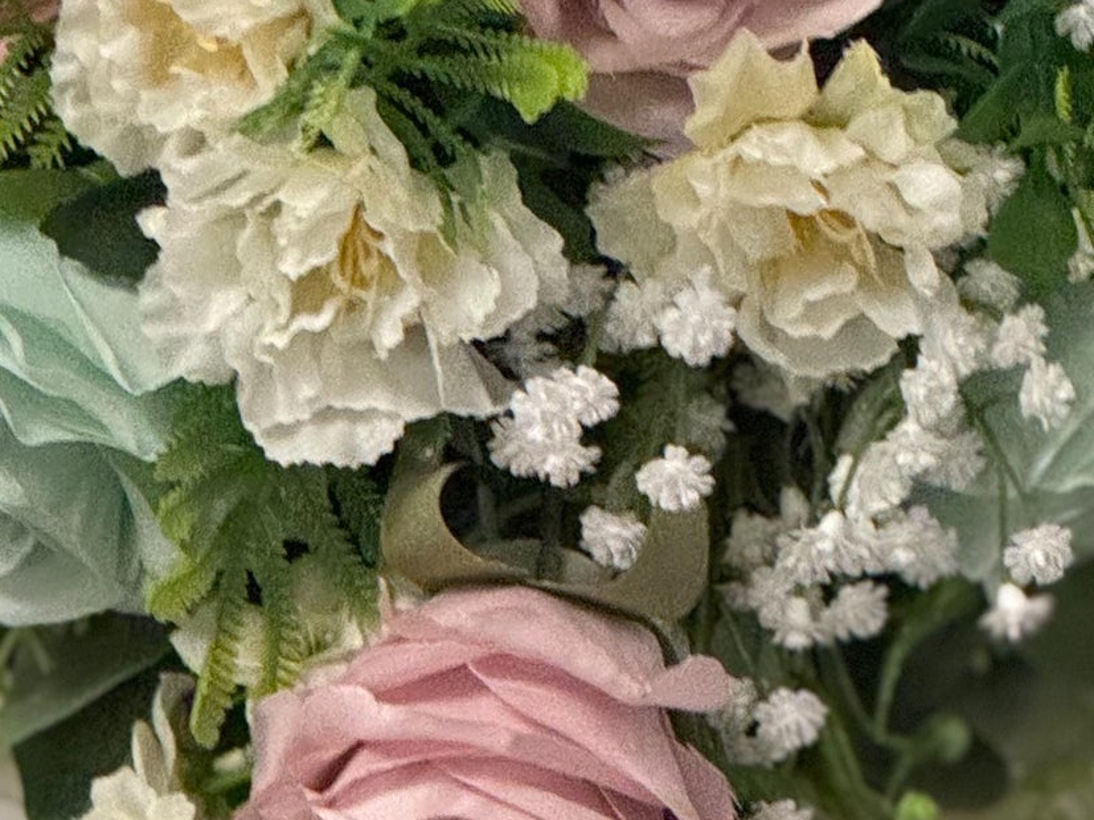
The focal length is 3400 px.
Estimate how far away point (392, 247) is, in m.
0.513
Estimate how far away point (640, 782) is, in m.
0.508
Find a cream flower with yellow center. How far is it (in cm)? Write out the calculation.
Location: (802, 206)
Edges: (599, 192), (982, 222)
Size in the image = sqrt((982 - 599)^2 + (222 - 192)^2) = 384 px
True size: about 5.9 cm
Depth = focal length * true size / size in the image = 3400 * 5.9 / 384 = 52.2 cm
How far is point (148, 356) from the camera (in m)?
0.533
